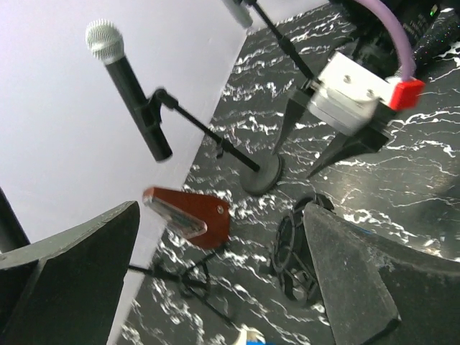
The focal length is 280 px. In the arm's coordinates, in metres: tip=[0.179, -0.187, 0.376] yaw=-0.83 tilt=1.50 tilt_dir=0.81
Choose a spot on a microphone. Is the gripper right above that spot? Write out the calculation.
Microphone: at (104, 39)
Going straight down, the gripper lands at: (400, 303)
Gap right in the picture ~ -0.177 m
Gap up in the picture ~ 0.303 m
Picture right, in the arm's axes = (cos(yaw), sin(yaw)) = (cos(-0.83), sin(-0.83)) = (0.675, -0.738)
Picture up, in the arm's axes = (-sin(yaw), cos(yaw)) = (0.738, 0.675)
Move = gap right * picture right + gap up * picture up = -0.177 * (0.675, -0.738) + 0.303 * (0.738, 0.675) = (0.104, 0.335) m
Goal = tip + move = (0.179, -0.187) + (0.104, 0.335) = (0.283, 0.148) m
Length of the move = sqrt(0.104**2 + 0.335**2) = 0.351 m
Lined up (within 0.02 m)? 0.351 >= 0.02, so no
